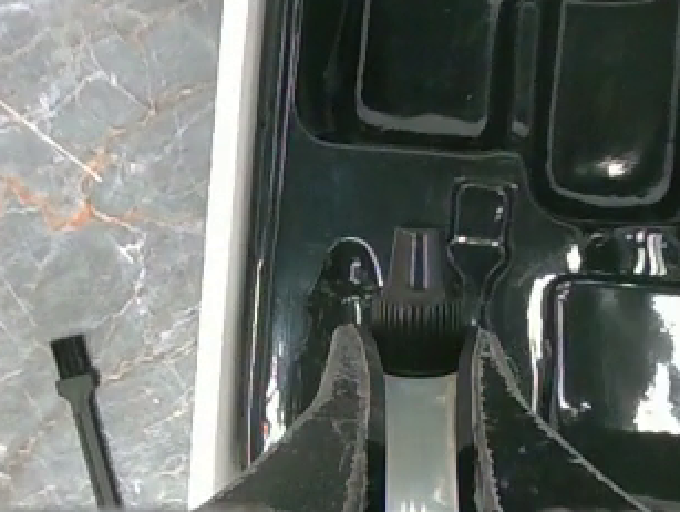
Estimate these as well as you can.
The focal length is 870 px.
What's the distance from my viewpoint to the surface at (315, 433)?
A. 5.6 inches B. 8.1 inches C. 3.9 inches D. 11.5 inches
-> C. 3.9 inches
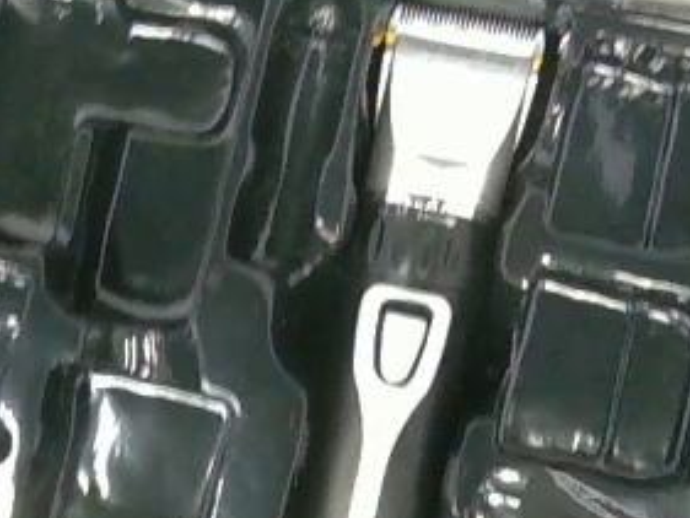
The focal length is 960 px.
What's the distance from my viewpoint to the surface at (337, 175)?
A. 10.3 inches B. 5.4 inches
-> A. 10.3 inches
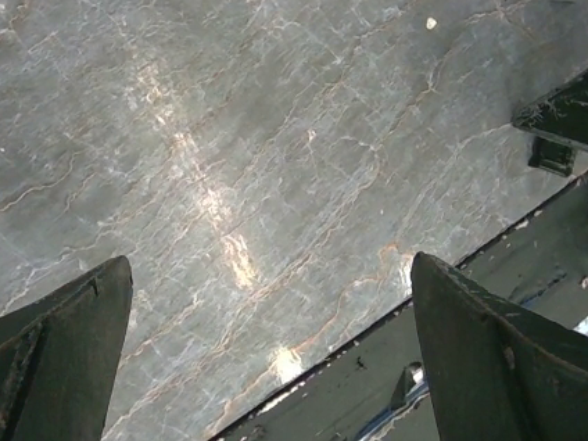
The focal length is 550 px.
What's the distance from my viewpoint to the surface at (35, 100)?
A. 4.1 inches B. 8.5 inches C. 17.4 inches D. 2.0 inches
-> B. 8.5 inches
